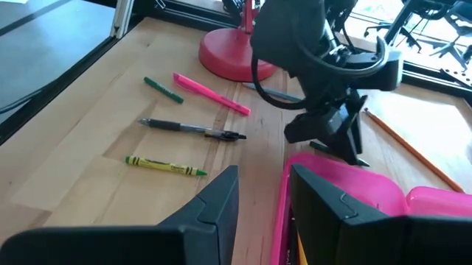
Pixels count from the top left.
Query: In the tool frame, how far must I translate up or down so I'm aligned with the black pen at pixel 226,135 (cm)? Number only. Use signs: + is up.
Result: -5.7
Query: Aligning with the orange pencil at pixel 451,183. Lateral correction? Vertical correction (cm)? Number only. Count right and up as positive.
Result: (+29.3, -13.0)
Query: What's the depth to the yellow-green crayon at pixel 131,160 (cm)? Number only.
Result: 26.8
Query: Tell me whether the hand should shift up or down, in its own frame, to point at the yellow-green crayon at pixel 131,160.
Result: down
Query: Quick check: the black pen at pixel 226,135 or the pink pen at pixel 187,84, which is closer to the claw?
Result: black pen
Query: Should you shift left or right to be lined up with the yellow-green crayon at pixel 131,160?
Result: left
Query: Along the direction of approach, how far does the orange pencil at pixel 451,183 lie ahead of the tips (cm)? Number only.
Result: 19.9
